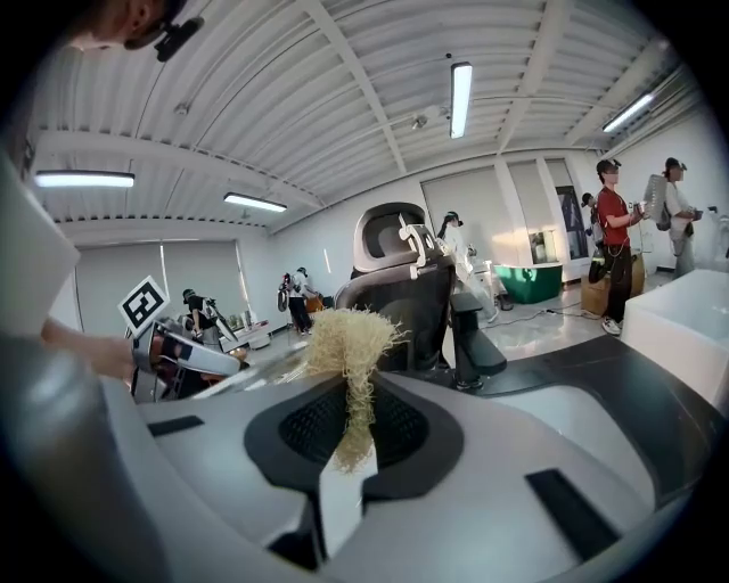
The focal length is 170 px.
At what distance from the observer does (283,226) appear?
4040 mm

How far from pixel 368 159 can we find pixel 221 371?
3324mm

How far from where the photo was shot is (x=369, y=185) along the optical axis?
126.44 inches

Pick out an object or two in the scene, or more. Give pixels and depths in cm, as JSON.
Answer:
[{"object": "scrubber", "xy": [344, 343], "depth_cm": 9.1}]

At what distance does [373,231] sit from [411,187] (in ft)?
10.64

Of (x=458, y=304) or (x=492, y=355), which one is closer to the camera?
(x=492, y=355)

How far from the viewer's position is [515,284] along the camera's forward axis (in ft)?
7.16

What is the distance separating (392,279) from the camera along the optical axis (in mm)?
432

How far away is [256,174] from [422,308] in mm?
2959

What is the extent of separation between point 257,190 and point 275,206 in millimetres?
425

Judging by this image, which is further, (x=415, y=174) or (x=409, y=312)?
(x=415, y=174)

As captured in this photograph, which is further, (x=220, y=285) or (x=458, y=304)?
(x=220, y=285)

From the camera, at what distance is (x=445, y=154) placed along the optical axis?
252.0 centimetres

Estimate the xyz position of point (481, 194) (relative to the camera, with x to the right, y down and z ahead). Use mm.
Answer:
(2230, -1742, 2628)

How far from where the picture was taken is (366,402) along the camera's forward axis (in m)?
0.09

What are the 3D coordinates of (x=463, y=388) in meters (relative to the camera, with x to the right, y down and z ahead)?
(0.194, 0.199, 0.276)

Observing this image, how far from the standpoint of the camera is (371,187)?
3.21 metres

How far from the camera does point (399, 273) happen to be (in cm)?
44.0
